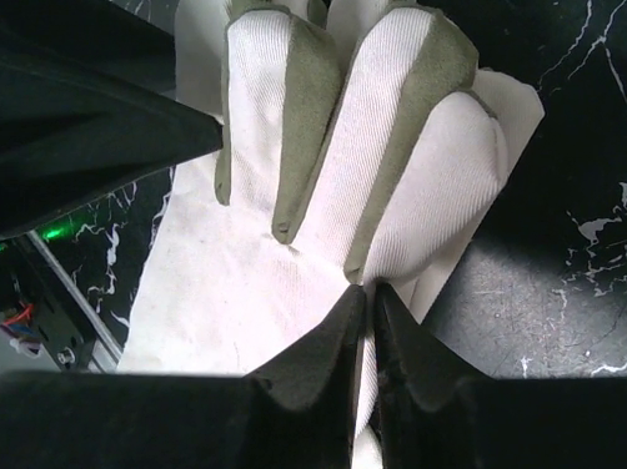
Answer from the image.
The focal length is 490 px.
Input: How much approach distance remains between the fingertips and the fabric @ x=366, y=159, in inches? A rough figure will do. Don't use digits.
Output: one inch
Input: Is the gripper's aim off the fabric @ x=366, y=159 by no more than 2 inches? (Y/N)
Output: Y
